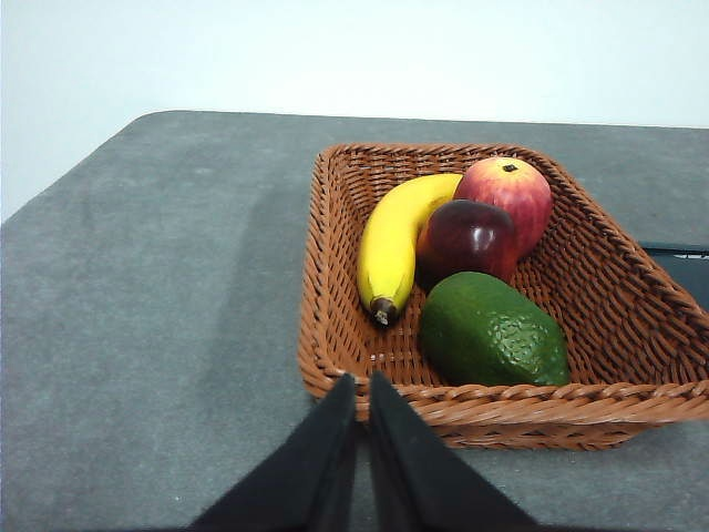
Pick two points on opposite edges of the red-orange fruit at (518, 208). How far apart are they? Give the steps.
Physical size ≈ 6.7 cm
Opposite edges: (476, 162), (542, 234)
Apparent size = sqrt((542 - 476)^2 + (234 - 162)^2) = 98 px
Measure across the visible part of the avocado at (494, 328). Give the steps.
Physical size ≈ 7.1 cm
Opposite edges: (420, 328), (561, 328)
Apparent size = 561 - 420 = 141 px
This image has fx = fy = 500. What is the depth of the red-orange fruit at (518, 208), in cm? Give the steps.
Distance from the camera = focal length * physical size / apparent size = 500 * 6.7 / 98 = 34.2 cm
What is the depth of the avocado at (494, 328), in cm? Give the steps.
Distance from the camera = focal length * physical size / apparent size = 500 * 7.1 / 141 = 25.2 cm
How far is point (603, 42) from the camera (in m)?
0.636
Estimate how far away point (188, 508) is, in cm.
21.6
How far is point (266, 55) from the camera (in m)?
0.642
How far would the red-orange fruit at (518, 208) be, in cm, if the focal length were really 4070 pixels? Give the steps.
Distance from the camera = focal length * physical size / apparent size = 4070 * 6.7 / 98 = 278.3 cm
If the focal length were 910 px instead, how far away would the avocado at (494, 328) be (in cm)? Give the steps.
Distance from the camera = focal length * physical size / apparent size = 910 * 7.1 / 141 = 45.8 cm
